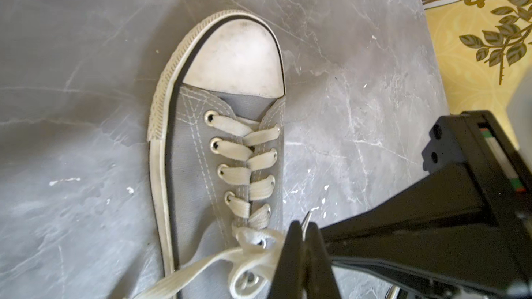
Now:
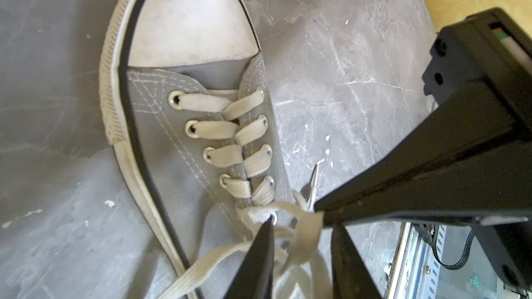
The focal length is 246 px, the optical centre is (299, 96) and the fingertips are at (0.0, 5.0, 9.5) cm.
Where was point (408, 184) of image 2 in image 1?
[389, 237]
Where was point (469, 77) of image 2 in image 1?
[455, 160]
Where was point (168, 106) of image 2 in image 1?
[202, 121]
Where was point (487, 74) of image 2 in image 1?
[469, 162]
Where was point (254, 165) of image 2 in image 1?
[257, 190]
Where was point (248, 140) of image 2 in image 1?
[258, 167]
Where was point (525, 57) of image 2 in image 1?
[504, 157]
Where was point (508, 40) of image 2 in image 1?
[492, 139]
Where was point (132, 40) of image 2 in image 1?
[191, 64]
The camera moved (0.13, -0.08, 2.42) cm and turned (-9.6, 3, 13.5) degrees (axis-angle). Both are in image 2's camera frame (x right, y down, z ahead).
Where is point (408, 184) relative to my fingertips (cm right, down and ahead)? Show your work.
In image 1: (389, 237)
Lens distortion: small, but non-square pixels can throw off triangulation
Depth by eye ≈ 9.1 cm
Right of the camera ≈ 4.0 cm
Down from the camera ≈ 3.0 cm
Offset = (right, down, depth) - fingertips = (4.0, 3.0, 9.1) - (0.0, 5.0, 9.5) = (4.0, -2.0, -0.4) cm
Is that point where the fingertips would close? no
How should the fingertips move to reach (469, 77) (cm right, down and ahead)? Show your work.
In image 1: (455, 160)
Lens distortion: small
Without the rotation = (455, 160) rotated by (9.6, -3, -13.5) degrees = (441, 82)
Disparity in x = 441 - 469 = -28 px
Pixels from centre = 441 - 299 = 142 px
Depth = (focal length * move right - pixels from centre * move ahead) / disparity = (246 * 0.13 - 142 * 2.42) / (-28) = (31.98 - 343.64) / (-28) = -311.66 / (-28) = 11.1 cm
Right of the camera = (x - centre x) * depth / focal length = (469 - 299) * 11.1 / 246 = 7.7 cm
Down from the camera = (y - centre y) * depth / focal length = (77 - 96) * 11.1 / 246 = -0.9 cm
Offset = (right, down, depth) - fingertips = (7.7, -0.9, 11.1) - (0.0, 5.0, 9.5) = (7.7, -5.9, 1.6) cm
Is that point where the fingertips would close? no
